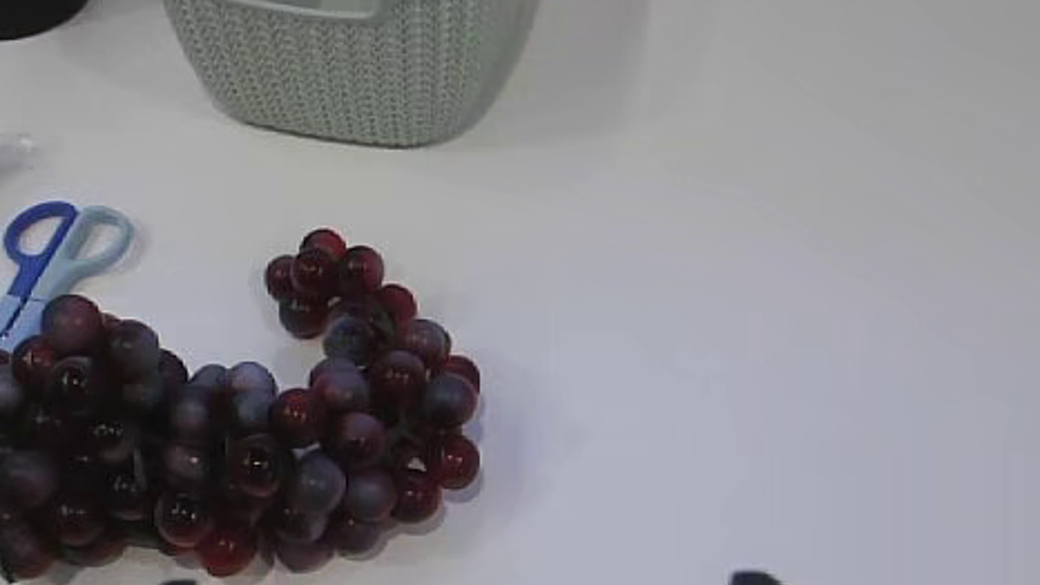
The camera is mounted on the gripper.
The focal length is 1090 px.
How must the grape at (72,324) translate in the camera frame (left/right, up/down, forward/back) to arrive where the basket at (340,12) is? 7.0 centimetres to the right / 12.7 centimetres up / 9.9 centimetres forward
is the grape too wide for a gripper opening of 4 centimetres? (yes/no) no
